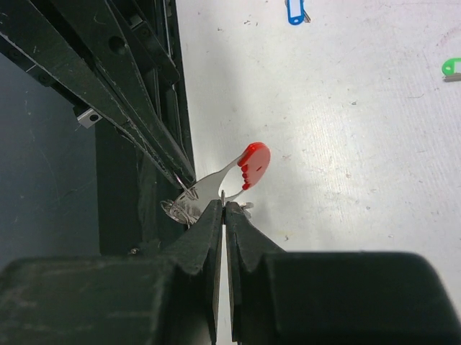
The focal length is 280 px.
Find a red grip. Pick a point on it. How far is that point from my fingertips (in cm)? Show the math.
Where the fingertips would meet: pixel (223, 207), depth ≈ 14.9 cm
Red grip: pixel (253, 163), depth ≈ 19.0 cm
Ahead = object depth - fingertip depth = 19.0 - 14.9 = 4.1 cm
Right of the fingertips ≈ 2.0 cm
Down from the fingertips ≈ -2.4 cm
Total distance = √(ahead² + right² + down²) = √(4.1² + 2.0² + (-2.4)²) = 5.2 cm
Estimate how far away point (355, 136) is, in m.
0.348
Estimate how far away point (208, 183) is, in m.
0.189
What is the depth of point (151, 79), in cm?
18.1
